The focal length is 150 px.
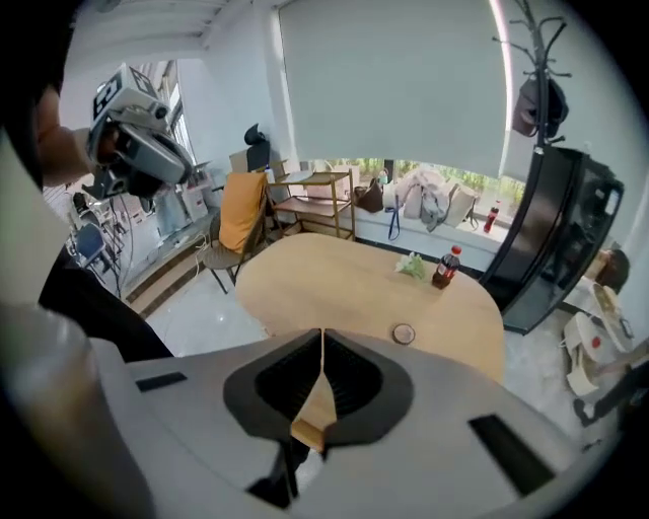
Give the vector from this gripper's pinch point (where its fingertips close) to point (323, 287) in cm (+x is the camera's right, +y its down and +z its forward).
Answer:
(0.6, 5.2, 41.4)

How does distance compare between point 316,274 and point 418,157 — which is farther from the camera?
point 418,157

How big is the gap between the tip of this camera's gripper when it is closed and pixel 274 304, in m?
0.423

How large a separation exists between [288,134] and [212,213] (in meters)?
1.628

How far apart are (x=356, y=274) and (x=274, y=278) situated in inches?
12.40

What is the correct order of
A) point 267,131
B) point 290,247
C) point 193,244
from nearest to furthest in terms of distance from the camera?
point 290,247 → point 267,131 → point 193,244

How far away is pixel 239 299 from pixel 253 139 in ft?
4.834

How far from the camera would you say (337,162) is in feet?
4.868

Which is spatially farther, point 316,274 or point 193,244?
point 193,244

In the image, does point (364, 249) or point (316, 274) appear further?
point (364, 249)

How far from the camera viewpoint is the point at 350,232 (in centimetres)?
129.6

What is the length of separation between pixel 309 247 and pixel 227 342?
83.2 centimetres

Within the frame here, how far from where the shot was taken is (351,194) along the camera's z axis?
1050mm

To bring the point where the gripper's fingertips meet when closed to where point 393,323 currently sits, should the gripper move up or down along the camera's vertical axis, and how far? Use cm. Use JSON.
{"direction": "down", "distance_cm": 13.5}

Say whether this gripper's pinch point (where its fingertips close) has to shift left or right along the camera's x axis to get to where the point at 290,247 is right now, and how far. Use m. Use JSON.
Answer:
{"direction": "left", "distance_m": 0.155}

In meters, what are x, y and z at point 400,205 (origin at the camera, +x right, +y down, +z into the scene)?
(0.563, -0.384, 1.038)

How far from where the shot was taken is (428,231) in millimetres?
885

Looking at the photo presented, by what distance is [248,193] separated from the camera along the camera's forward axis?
2.560 feet

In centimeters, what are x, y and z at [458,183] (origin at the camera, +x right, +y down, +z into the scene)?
(96.0, -52.1, 82.0)

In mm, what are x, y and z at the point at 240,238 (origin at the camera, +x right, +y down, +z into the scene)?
(-505, -110, 857)

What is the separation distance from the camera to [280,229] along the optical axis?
1.538 meters

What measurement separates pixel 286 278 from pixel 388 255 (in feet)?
1.380

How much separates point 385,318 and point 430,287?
0.208 metres

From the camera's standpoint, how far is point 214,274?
1.008 m

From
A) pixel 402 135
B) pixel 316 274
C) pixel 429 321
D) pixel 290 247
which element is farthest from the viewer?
pixel 402 135

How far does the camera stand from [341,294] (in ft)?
1.604

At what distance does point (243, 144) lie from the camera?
1.400 meters
